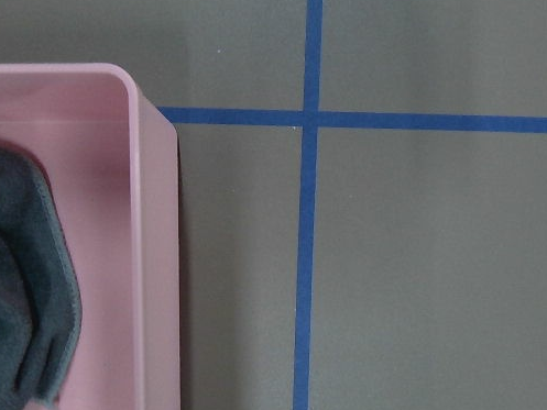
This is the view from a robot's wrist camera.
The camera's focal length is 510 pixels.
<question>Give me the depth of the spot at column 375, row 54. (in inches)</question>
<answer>13 inches</answer>
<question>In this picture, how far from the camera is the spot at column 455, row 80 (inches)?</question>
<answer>13 inches</answer>
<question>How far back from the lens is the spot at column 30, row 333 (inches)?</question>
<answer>12 inches</answer>
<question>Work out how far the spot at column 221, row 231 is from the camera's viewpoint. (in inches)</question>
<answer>13 inches</answer>
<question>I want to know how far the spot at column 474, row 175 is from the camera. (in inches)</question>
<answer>13 inches</answer>
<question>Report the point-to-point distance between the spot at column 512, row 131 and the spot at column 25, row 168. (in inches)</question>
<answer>12 inches</answer>
